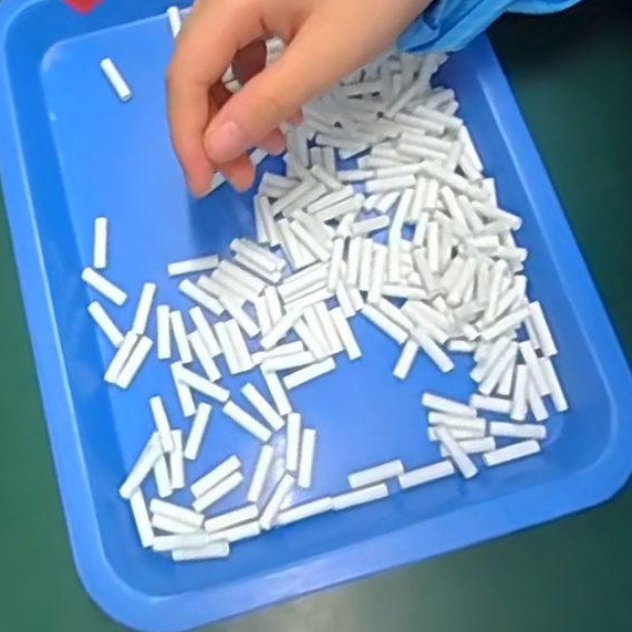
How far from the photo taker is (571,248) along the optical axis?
0.323m

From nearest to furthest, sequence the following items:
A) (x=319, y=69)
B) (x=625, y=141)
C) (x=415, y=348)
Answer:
(x=319, y=69), (x=415, y=348), (x=625, y=141)

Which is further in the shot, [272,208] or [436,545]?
[272,208]

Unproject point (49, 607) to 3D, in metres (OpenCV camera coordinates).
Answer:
(-0.113, 0.120, 0.326)

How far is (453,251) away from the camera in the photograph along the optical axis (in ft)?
1.081

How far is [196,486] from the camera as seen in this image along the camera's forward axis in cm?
31.4

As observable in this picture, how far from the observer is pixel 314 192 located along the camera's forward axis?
12.88 inches

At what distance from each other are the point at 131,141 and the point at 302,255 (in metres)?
0.099

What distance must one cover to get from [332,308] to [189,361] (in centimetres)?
6.5

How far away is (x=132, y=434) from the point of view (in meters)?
0.316

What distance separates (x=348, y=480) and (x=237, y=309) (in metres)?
0.083

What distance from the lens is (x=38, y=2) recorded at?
31.8cm

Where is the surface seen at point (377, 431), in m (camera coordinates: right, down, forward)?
(0.024, 0.046, 0.323)

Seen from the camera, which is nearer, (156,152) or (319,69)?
(319,69)

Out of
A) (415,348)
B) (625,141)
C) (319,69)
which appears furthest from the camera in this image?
(625,141)

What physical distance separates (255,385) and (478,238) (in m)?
0.114

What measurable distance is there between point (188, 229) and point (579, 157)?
7.47 inches

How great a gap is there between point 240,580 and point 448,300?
0.136 m

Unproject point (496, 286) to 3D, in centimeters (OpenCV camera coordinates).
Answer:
(7.6, -1.4, 32.5)

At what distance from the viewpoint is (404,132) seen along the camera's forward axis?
33.3cm

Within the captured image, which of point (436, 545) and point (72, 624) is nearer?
point (436, 545)

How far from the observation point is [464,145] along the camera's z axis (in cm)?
33.3

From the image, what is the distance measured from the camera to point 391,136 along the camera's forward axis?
336 mm
